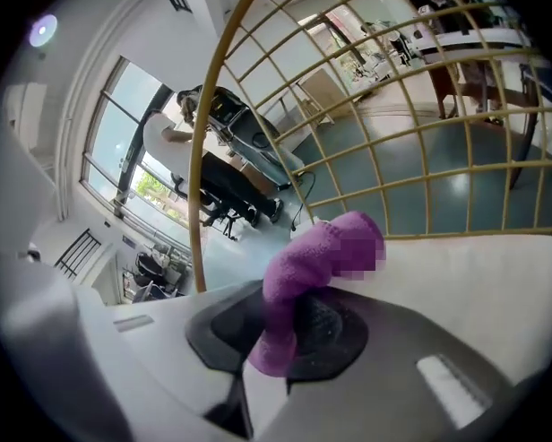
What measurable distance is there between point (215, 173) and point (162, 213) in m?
2.99

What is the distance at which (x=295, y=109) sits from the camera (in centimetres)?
165.1

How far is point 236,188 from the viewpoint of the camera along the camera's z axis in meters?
1.11

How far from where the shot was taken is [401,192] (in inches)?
19.28

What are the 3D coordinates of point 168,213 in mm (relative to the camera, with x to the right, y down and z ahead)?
(-2695, -163, 2913)

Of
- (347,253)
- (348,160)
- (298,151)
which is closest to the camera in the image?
(347,253)

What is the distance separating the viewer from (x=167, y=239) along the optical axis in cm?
254.7

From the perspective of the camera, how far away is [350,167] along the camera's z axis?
33.47 inches

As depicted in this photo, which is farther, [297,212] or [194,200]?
[297,212]

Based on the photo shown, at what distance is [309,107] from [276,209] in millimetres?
1705

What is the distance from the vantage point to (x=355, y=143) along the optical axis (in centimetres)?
96.1

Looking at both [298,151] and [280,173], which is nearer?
[280,173]

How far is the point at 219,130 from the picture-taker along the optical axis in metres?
1.01

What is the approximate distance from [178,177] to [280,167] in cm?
114.4

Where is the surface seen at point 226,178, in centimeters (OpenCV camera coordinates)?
(-41.0, -34.4, 105.8)

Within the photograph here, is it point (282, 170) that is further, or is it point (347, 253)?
point (282, 170)

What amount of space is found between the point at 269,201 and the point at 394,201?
0.96 metres

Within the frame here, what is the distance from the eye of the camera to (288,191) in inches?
54.98

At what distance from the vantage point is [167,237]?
254.8 centimetres

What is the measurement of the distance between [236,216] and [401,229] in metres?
1.89

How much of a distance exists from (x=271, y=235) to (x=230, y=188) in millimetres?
535

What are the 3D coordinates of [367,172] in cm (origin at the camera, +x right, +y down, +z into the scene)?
(56.7, -29.9, 71.4)

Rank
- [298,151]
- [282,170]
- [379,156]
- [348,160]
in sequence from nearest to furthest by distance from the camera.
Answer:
[379,156] < [348,160] < [282,170] < [298,151]
